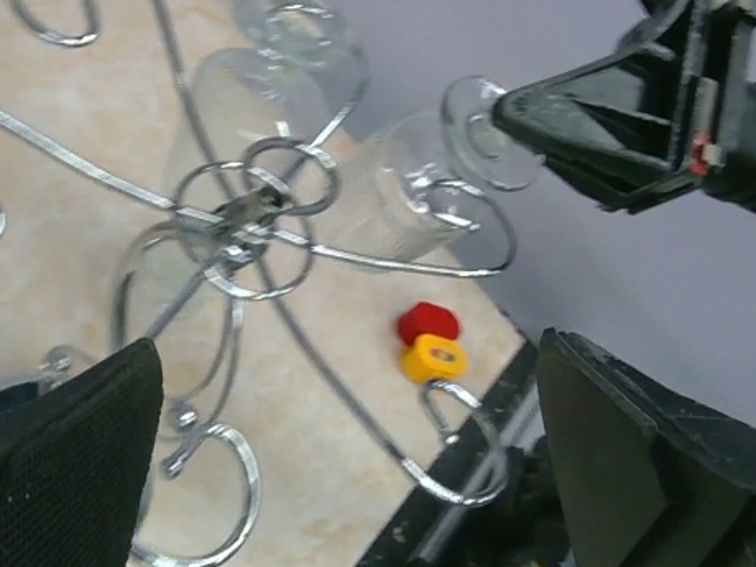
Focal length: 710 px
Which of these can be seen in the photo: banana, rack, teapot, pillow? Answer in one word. Rack
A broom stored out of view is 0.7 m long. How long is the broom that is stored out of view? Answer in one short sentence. The broom is 0.7 m long.
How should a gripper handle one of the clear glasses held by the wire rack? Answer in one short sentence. Grip it gently and lift it slowly so it doesn't slip or crack.
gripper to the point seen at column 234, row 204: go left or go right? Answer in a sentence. In this image, the point seen at column 234, row 204 sits on the gripper's left.
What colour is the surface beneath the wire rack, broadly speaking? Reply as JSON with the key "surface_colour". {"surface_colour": "beige"}
